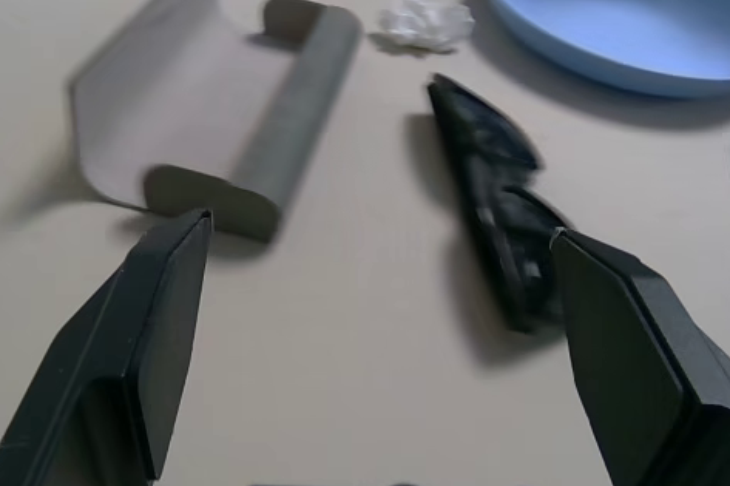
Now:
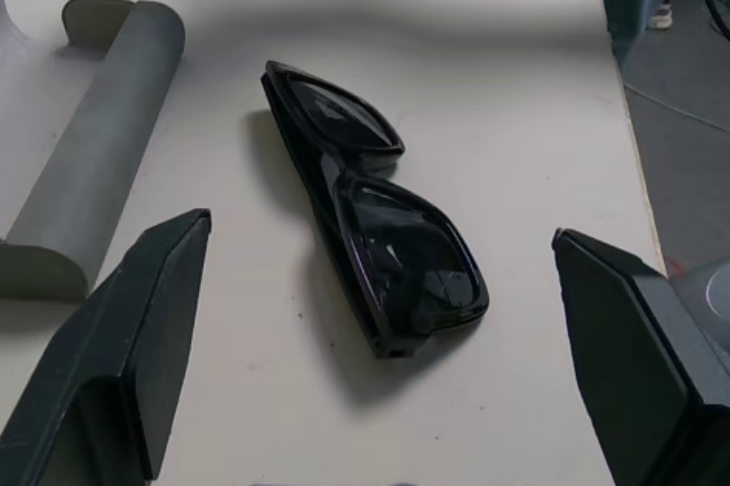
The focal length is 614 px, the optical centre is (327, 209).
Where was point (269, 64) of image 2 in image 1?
[436, 75]
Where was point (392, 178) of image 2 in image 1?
[533, 188]
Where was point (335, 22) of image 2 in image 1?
[488, 45]
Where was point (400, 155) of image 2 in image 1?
[540, 171]
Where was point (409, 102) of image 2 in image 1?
[549, 126]
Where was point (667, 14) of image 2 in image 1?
out of view
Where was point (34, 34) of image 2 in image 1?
[235, 19]
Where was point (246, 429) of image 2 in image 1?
[398, 361]
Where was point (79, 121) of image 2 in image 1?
[283, 99]
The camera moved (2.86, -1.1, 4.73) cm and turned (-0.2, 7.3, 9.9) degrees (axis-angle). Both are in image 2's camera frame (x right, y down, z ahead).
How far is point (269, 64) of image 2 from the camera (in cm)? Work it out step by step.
Match in image 1: (436, 75)
Lens distortion: small
Without the rotation = (436, 75) rotated by (0.2, -7.3, -9.9) degrees = (333, 64)
Shift in x = 333 − 269 = 64 px
Pixels from centre = 333 − 327 = 6 px
Depth = (focal length × move right − pixels from centre × move ahead) / shift = (614 × 2.86 − 6 × 4.73) / 64 = (1756.04 − 28.38) / 64 = 1727.66 / 64 = 27.0 cm
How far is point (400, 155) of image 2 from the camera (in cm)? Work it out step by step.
Match in image 1: (540, 171)
Lens distortion: small
Without the rotation = (540, 171) rotated by (0.2, -7.3, -9.9) degrees = (447, 142)
Shift in x = 447 − 400 = 47 px
Pixels from centre = 447 − 327 = 120 px
Depth = (focal length × move right − pixels from centre × move ahead) / shift = (614 × 2.86 − 120 × 4.73) / 47 = (1756.04 − 567.6) / 47 = 1188.44 / 47 = 25.3 cm
